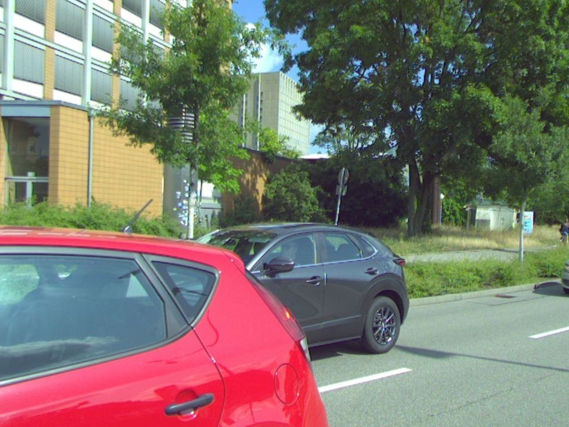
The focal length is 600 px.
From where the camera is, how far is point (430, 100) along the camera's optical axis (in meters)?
25.3

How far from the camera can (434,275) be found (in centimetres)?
1386

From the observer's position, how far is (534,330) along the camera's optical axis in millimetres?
8892

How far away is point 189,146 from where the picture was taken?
909 cm

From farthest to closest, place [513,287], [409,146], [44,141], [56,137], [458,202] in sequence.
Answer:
[458,202] → [409,146] → [44,141] → [56,137] → [513,287]

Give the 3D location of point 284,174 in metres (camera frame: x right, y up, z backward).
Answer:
(-0.01, 2.29, -36.55)

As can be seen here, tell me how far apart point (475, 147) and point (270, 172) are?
14.1 metres

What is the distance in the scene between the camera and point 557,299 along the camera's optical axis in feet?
42.5

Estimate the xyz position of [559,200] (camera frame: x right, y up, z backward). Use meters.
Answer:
(29.52, 1.37, -64.99)

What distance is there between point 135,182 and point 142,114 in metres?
16.7

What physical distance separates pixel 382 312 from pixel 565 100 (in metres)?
24.7

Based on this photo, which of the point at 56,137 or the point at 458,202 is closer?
the point at 56,137

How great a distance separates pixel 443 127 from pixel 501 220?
53.7 ft

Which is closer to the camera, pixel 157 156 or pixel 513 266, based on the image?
pixel 157 156

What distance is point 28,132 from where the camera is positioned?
23.1 m

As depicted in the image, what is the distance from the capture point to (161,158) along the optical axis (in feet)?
28.8

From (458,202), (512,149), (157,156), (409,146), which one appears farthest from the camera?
(458,202)

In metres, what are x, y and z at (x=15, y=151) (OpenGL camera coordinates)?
(-10.19, 2.26, -22.44)

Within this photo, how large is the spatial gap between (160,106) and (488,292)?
8.62 m

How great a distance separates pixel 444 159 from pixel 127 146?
64.1 feet

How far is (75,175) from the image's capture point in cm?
2179

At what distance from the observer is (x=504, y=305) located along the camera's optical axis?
1185cm

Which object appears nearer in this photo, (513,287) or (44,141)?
(513,287)
